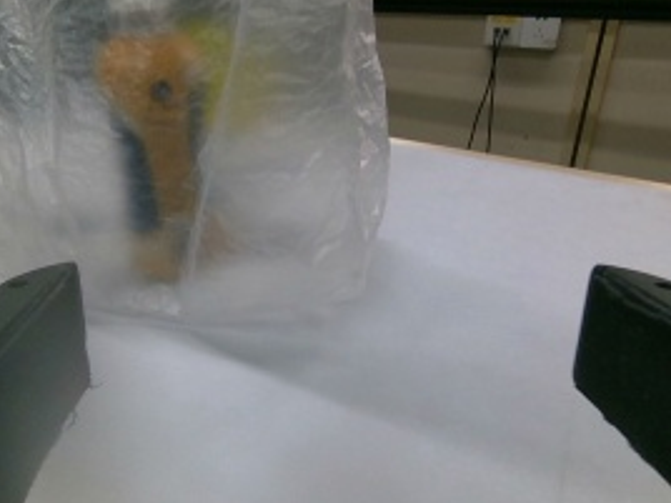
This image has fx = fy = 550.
Locate the bag and estimate the distance from the camera (inches).
=> <138, 126>, 10.5in
How far from the camera would you say the point at <43, 146> is, in inches? Answer in a sentence.
=> The point at <43, 146> sits about 10.8in away.
